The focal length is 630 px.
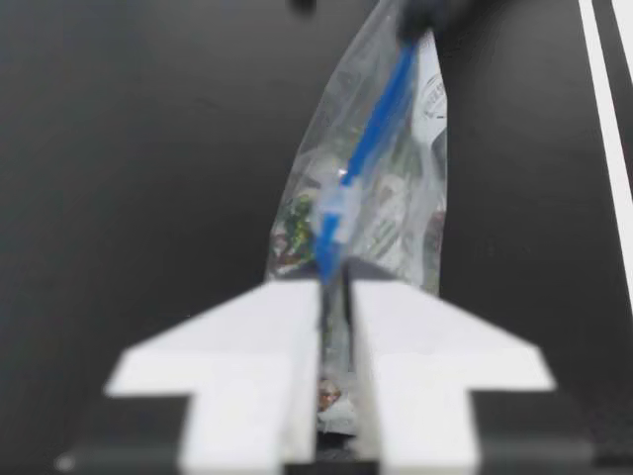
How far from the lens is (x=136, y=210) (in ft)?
1.02

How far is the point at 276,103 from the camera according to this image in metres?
0.36

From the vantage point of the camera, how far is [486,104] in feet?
1.32

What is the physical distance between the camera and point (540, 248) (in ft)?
1.12

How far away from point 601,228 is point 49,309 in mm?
291

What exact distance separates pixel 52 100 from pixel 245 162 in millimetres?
112

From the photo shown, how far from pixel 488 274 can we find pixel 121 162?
0.653ft

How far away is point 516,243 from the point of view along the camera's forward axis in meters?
0.34

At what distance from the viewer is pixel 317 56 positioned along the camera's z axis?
387 mm

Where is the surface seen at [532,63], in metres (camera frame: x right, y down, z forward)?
(0.134, -0.117, 0.431)

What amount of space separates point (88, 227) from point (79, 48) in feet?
0.41

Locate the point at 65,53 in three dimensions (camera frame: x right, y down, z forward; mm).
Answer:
(-155, -104, 362)

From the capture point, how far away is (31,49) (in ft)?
1.18

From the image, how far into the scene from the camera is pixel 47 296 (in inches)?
11.06

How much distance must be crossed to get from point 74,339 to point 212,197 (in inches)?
3.75

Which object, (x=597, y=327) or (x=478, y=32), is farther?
(x=478, y=32)

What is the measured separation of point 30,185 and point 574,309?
28.1 centimetres

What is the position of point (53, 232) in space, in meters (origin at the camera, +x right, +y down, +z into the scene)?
(-0.134, -0.001, 0.299)

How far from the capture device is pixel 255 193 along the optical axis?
0.33m

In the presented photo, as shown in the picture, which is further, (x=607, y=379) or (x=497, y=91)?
(x=497, y=91)
